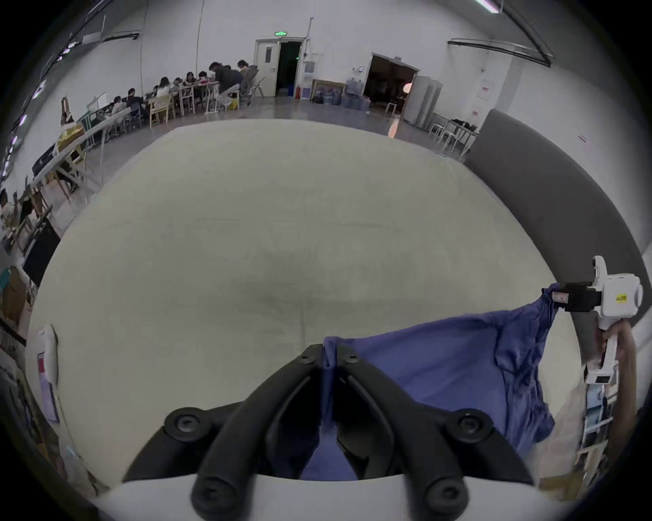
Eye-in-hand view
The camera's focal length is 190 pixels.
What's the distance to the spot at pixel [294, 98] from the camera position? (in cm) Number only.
453.3

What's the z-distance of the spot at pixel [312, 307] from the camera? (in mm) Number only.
279

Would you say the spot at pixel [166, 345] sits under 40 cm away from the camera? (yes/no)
yes

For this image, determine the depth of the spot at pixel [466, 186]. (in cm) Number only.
76.0

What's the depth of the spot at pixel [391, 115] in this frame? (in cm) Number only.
518.6

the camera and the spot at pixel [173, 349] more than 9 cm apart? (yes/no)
yes

